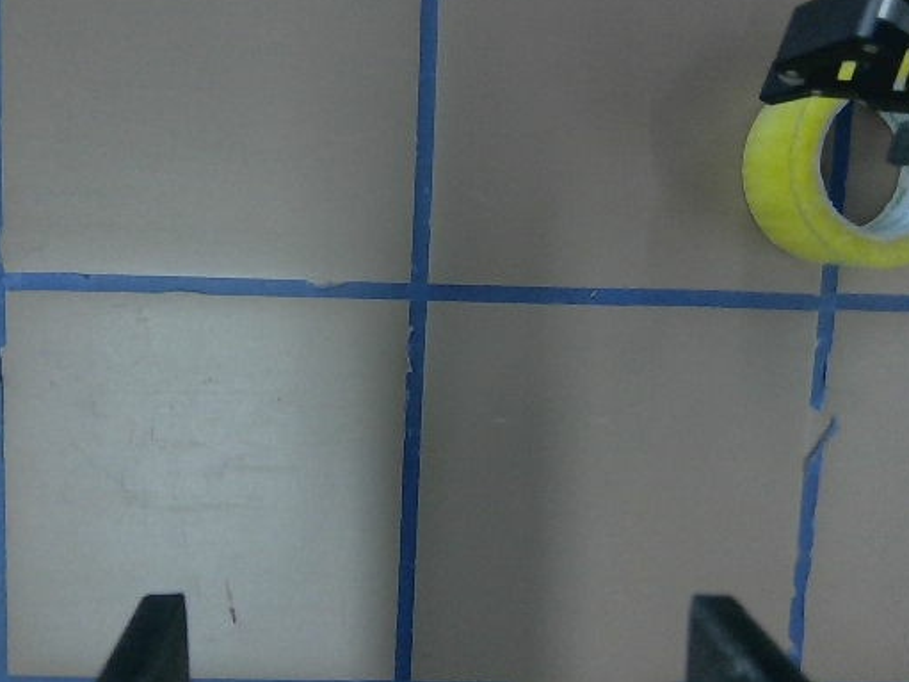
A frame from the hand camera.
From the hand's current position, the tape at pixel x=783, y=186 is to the right.
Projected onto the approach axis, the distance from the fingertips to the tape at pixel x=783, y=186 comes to 0.29 m.
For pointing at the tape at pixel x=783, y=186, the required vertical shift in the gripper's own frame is up.
